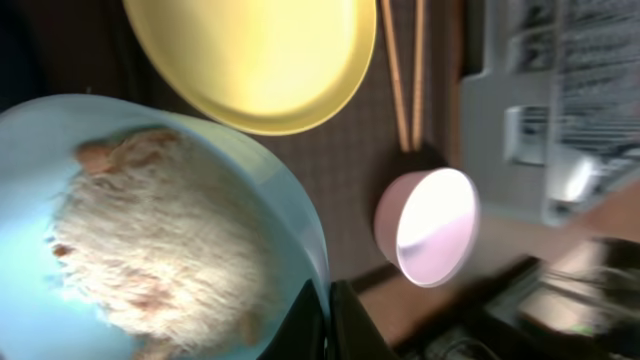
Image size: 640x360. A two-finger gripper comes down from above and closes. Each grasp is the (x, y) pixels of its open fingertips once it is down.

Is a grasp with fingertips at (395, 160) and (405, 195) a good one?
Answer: Yes

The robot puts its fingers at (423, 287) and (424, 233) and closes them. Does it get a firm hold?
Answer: Yes

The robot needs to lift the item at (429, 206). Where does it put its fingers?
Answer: [[406, 234], [424, 150]]

